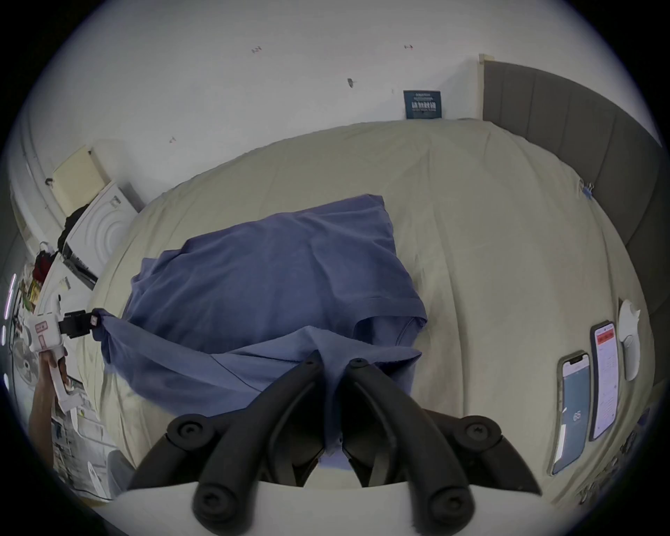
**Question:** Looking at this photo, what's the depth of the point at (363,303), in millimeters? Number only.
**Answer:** 177

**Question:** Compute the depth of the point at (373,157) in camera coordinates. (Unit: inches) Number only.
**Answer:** 16

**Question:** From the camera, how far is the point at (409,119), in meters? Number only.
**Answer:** 0.70

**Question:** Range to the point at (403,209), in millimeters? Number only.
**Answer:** 276

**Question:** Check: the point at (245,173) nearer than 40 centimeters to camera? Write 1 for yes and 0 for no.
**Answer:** 0

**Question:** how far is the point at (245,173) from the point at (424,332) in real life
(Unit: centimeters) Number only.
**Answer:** 63

